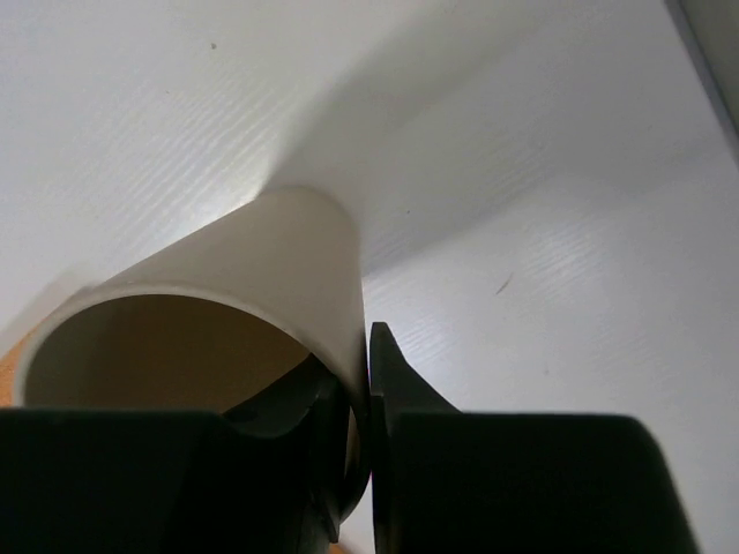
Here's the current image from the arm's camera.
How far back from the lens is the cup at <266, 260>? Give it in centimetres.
I'd estimate 11.6 cm.
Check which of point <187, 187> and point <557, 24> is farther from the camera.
Probably point <187, 187>.
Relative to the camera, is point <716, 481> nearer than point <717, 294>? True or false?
False.
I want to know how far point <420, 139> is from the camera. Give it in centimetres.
I'd say 20.0 cm.
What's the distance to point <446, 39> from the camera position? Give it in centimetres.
Estimated at 18.4 cm.
